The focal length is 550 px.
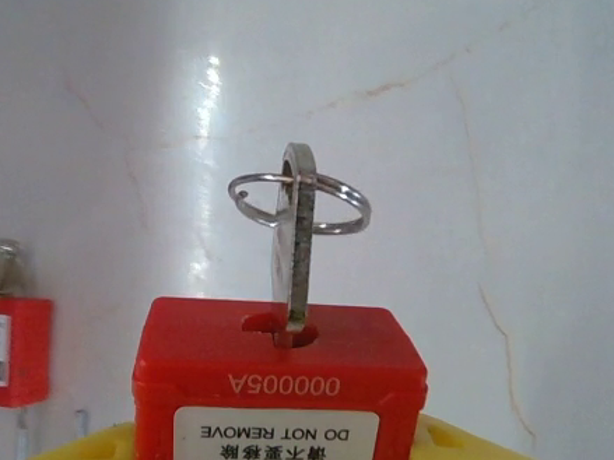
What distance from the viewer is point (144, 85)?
234mm

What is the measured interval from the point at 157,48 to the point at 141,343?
0.193m

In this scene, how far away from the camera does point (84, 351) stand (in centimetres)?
23.0

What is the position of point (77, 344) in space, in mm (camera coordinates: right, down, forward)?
(-100, 50, 231)

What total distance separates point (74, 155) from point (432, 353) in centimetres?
17.4

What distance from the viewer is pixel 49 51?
254 millimetres

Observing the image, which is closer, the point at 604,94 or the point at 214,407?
the point at 214,407

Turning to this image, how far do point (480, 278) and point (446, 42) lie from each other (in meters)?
0.082

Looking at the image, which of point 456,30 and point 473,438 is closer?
point 473,438

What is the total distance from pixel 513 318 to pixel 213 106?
13.7cm

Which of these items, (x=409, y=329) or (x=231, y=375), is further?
(x=409, y=329)

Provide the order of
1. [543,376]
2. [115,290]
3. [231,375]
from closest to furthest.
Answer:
[231,375] < [543,376] < [115,290]

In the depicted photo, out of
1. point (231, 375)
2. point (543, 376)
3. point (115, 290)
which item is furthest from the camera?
point (115, 290)

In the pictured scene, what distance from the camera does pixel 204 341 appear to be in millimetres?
73

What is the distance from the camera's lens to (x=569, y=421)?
0.568 feet

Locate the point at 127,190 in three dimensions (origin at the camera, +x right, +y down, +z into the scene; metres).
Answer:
(-0.077, -0.017, 0.231)

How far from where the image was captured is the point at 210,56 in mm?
226

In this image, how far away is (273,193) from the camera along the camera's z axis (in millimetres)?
211

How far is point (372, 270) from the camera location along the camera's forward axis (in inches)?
7.72

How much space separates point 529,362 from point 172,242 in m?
0.137

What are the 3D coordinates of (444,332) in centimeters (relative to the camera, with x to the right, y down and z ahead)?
(4.5, 3.4, 18.7)

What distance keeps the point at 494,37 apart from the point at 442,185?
5.2 cm

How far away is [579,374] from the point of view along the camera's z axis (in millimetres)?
174
